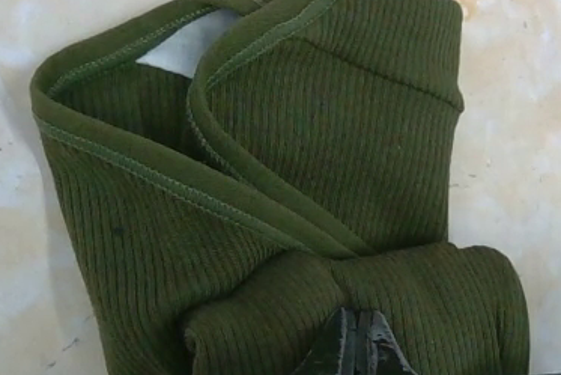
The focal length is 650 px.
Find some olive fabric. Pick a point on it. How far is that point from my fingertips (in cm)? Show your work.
Where the fingertips would meet: at (355, 327), depth ≈ 14.9 cm
Olive fabric: at (253, 175), depth ≈ 15.6 cm
Ahead = object depth - fingertip depth = 15.6 - 14.9 = 0.7 cm
Right of the fingertips ≈ -2.4 cm
Down from the fingertips ≈ -3.5 cm
Distance = √(ahead² + right² + down²) = √(0.7² + (-2.4)² + (-3.5)²) = 4.3 cm
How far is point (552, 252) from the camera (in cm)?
21.2
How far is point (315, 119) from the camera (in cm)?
16.4
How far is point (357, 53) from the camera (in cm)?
16.6
